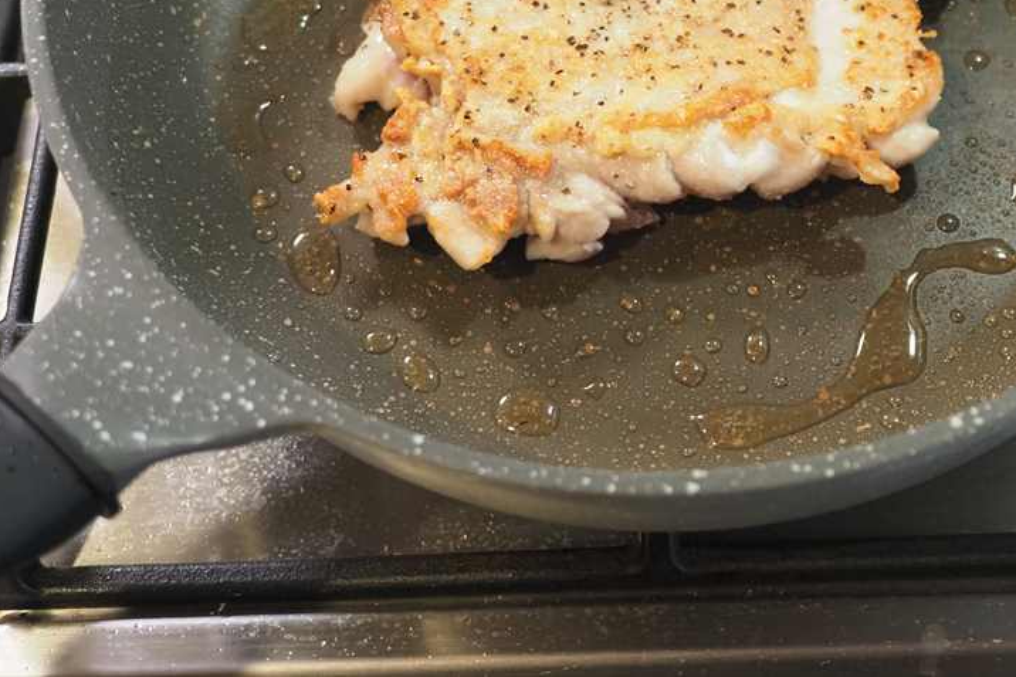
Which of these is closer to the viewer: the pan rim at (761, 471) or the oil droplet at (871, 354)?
Looks like the pan rim.

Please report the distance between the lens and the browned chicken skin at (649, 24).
I'd say 51.8 centimeters.

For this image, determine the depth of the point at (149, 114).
51.6 centimeters or so.

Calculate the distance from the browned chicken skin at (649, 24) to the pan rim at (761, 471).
Straight line: 12.9 centimeters.

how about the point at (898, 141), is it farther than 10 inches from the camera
Yes.

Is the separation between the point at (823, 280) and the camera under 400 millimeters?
No.

